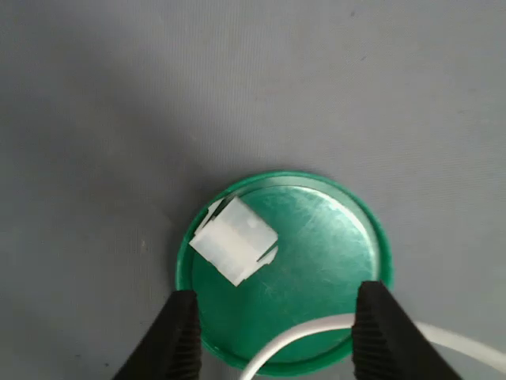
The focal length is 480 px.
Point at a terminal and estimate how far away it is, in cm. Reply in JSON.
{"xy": [236, 239], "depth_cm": 19.6}
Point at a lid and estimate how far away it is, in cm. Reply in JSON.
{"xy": [332, 237], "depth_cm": 19.9}
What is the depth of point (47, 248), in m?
0.201
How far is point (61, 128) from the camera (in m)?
0.190
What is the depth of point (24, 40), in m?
0.182
